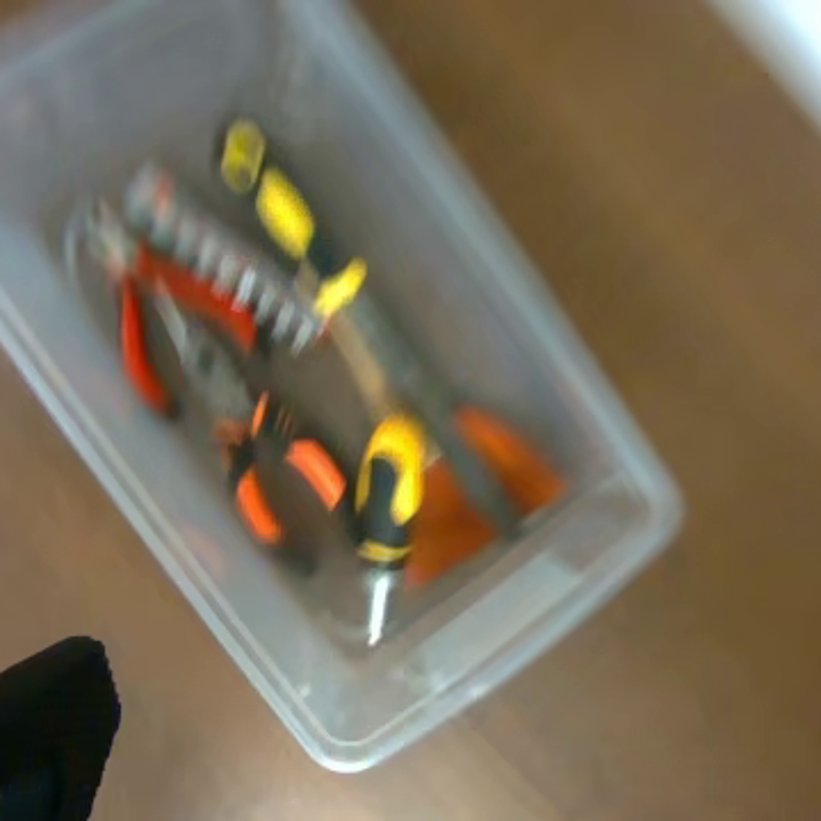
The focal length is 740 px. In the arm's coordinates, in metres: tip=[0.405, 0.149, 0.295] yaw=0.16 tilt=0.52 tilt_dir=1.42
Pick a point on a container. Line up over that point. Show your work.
Container: at (108, 83)
Going straight down, the gripper lands at: (376, 514)
Offset right in the picture ~ -0.142 m
Offset up in the picture ~ 0.224 m
Picture right, in the arm's axes = (cos(yaw), sin(yaw)) = (cos(0.16), sin(0.16)) = (0.987, 0.159)
Picture up, in the arm's axes = (-sin(yaw), cos(yaw)) = (-0.159, 0.987)
Move = offset right * picture right + offset up * picture up = -0.142 * (0.987, 0.159) + 0.224 * (-0.159, 0.987) = (-0.176, 0.199) m
Goal = tip + move = (0.405, 0.149) + (-0.176, 0.199) = (0.229, 0.348) m
Distance to move = sqrt((-0.176)**2 + 0.199**2) = 0.266 m
Lined up already (within 0.02 m)? 0.266 >= 0.02, so no
